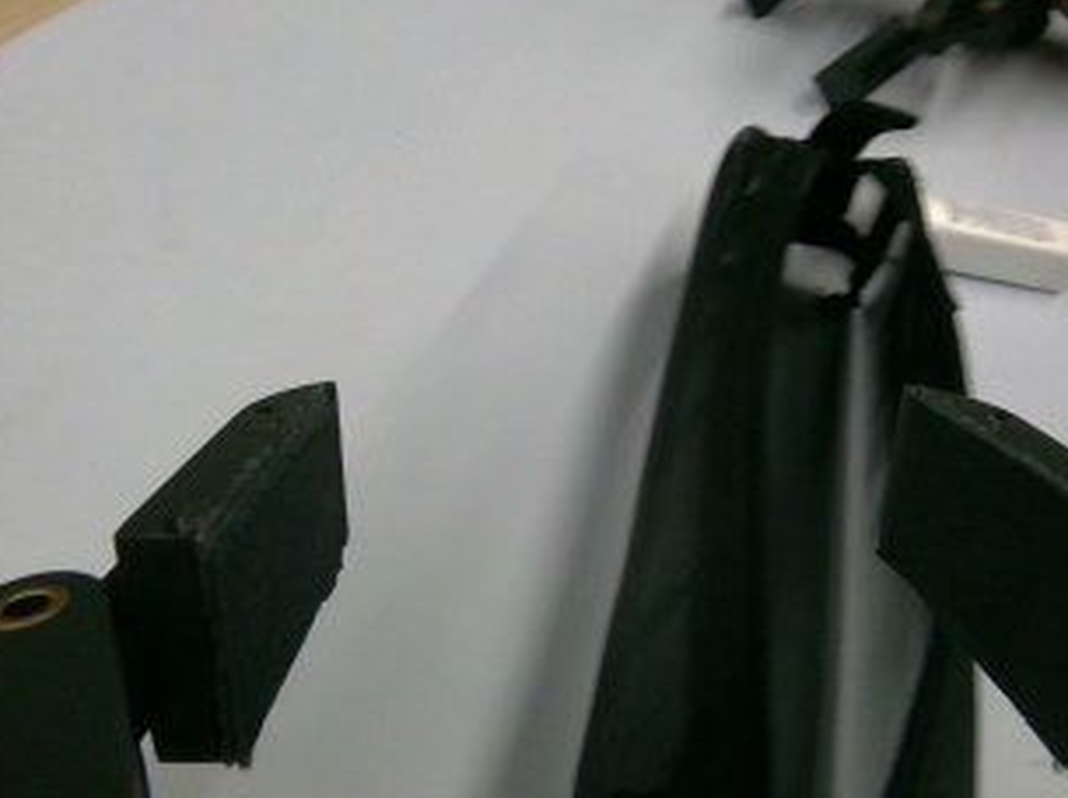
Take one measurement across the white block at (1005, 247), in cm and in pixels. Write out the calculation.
True size: about 2.4 cm
Endpoints: (999, 280), (1013, 211)
Apparent size = sqrt((1013 - 999)^2 + (280 - 211)^2) = 70 px
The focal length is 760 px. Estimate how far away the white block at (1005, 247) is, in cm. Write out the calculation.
Distance from the camera = focal length * true size / apparent size = 760 * 2.4 / 70 = 26.1 cm
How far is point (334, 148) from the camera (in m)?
0.301
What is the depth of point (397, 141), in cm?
30.7
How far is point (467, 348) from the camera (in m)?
0.247
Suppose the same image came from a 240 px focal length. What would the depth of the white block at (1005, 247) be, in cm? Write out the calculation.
Distance from the camera = focal length * true size / apparent size = 240 * 2.4 / 70 = 8.2 cm
